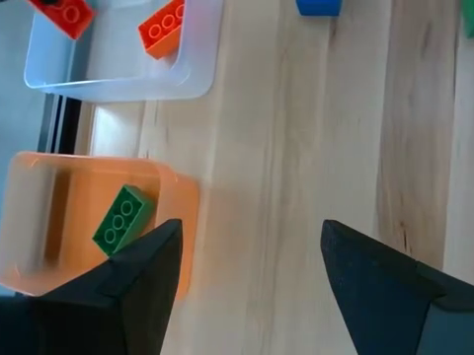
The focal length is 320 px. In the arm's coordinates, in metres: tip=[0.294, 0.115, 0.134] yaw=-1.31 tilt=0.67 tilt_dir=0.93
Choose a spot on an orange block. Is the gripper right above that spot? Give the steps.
Orange block: at (159, 30)
Where the gripper would land: (329, 233)
Offset right in the picture ≈ -0.144 m
Offset up in the picture ≈ 0.194 m
Picture right, in the arm's axes = (cos(yaw), sin(yaw)) = (cos(-1.31), sin(-1.31)) = (0.258, -0.966)
Picture up, in the arm's axes = (-sin(yaw), cos(yaw)) = (0.966, 0.258)
Move = offset right * picture right + offset up * picture up = -0.144 * (0.258, -0.966) + 0.194 * (0.966, 0.258) = (0.150, 0.189) m
Goal = tip + move = (0.294, 0.115) + (0.150, 0.189) = (0.444, 0.304) m
Distance to move = sqrt(0.150^2 + 0.189^2) = 0.241 m
Lined up (within 0.02 m)? 0.241 >= 0.02, so no
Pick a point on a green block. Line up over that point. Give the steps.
Green block: at (125, 220)
Where the gripper would land: (329, 233)
Offset right in the picture ≈ -0.177 m
Offset up in the picture ≈ 0.012 m
Picture right, in the arm's axes = (cos(yaw), sin(yaw)) = (cos(-1.31), sin(-1.31)) = (0.258, -0.966)
Picture up, in the arm's axes = (-sin(yaw), cos(yaw)) = (0.966, 0.258)
Move = offset right * picture right + offset up * picture up = -0.177 * (0.258, -0.966) + 0.012 * (0.966, 0.258) = (-0.034, 0.174) m
Goal = tip + move = (0.294, 0.115) + (-0.034, 0.174) = (0.260, 0.289) m
Distance to move = sqrt((-0.034)^2 + 0.174^2) = 0.177 m
Lined up to begin with (within 0.02 m)? 0.177 >= 0.02, so no
